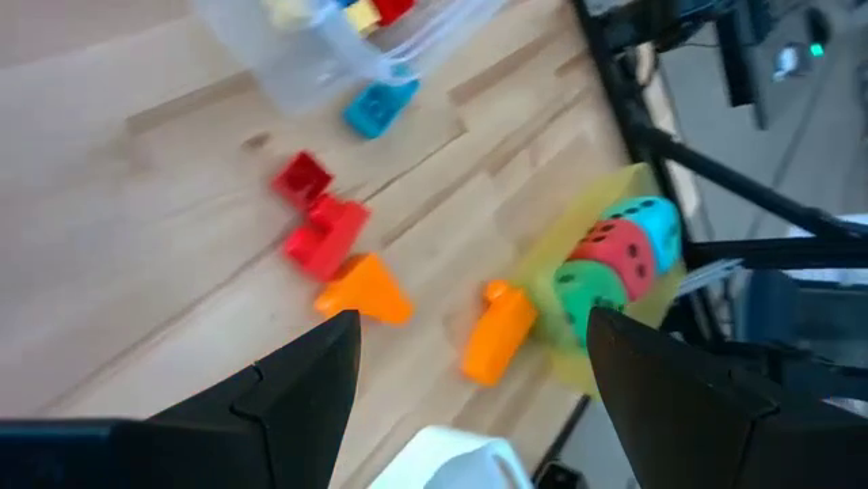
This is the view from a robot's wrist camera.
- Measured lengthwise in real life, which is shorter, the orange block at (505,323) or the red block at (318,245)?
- The red block.
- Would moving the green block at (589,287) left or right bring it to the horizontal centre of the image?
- Left.
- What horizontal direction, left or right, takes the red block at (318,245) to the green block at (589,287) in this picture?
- Right.
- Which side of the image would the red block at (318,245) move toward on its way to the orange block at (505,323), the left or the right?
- Right.
